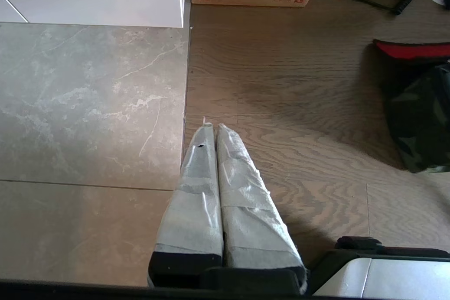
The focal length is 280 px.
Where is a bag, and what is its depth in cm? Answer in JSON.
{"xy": [426, 118], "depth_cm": 57.7}
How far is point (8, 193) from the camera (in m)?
0.68
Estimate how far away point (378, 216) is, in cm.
65.2
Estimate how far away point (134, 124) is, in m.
0.70
